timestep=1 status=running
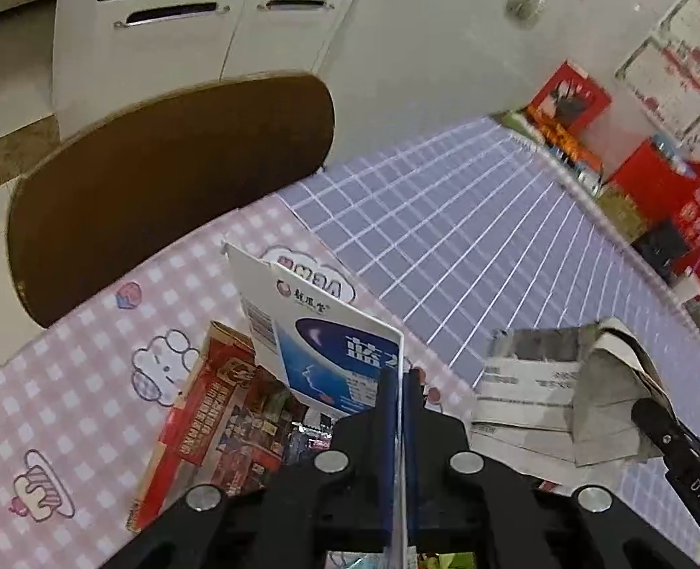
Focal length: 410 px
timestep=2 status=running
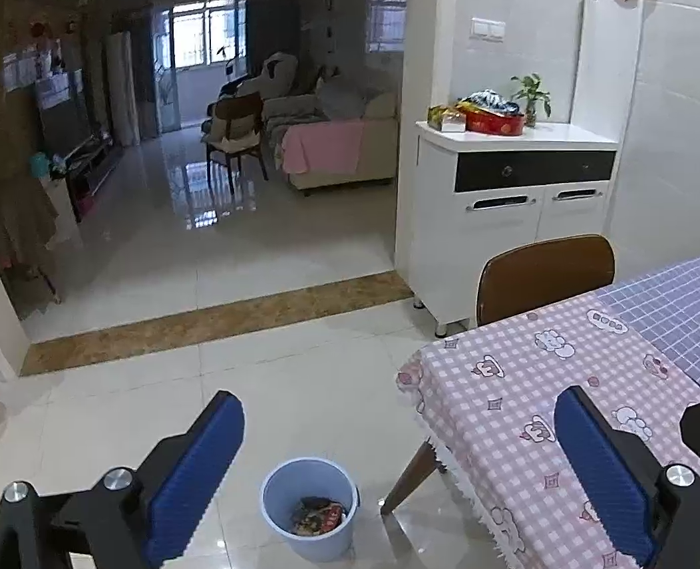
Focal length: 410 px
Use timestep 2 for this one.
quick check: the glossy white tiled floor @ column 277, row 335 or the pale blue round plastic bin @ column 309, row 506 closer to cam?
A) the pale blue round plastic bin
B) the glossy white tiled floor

A

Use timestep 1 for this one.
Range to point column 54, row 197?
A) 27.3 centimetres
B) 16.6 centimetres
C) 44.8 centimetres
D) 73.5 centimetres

A

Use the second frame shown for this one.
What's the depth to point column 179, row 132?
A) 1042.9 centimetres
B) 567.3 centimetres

B

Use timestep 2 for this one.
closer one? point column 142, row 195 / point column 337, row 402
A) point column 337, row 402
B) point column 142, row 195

A

